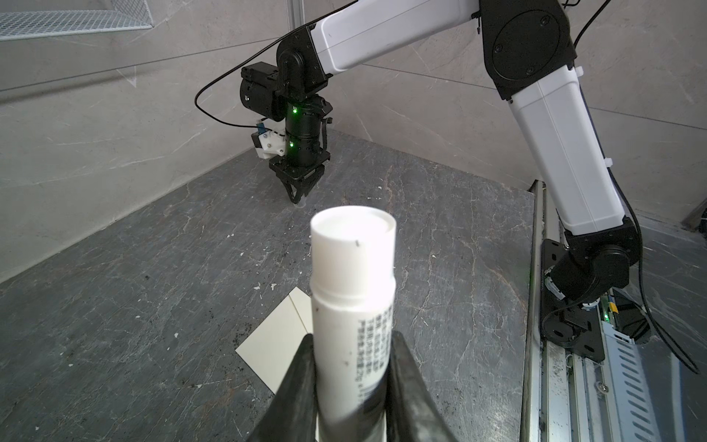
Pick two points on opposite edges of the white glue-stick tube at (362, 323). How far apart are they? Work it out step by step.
Physical span: about 2.2 cm
Edges: (313, 323), (392, 324)
Span in pixels = sqrt((392 - 313)^2 + (324 - 323)^2) = 79 px
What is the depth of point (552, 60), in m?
0.223
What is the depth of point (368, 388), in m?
0.072
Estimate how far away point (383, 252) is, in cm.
6.0
